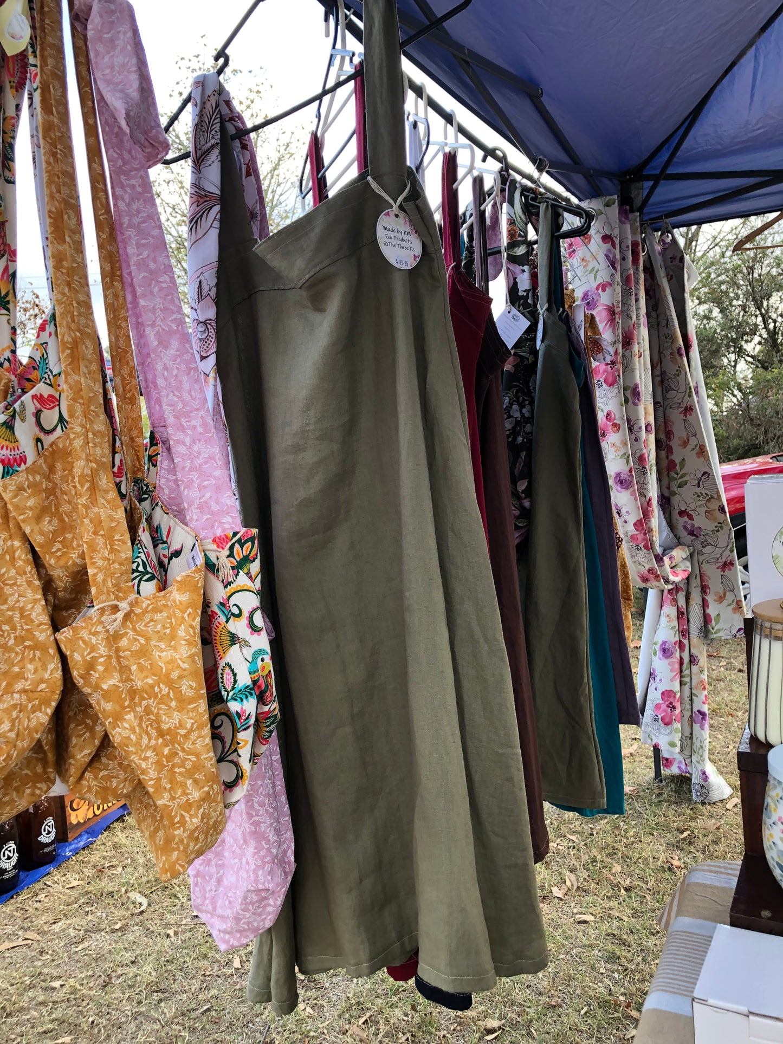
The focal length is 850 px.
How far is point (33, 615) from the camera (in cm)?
65.8
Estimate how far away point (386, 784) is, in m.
0.898
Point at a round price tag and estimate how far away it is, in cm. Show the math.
Location: (398, 239)
Opposite edges: (385, 210), (411, 267)
Size in pixels = sqrt((411 - 385)**2 + (267 - 210)**2) = 63 px
Real size ~ 6.2 cm
Distance from the camera = focal length * real size / size in pixels = 850 * 6.2 / 63 = 83.7 cm
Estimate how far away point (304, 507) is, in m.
0.849
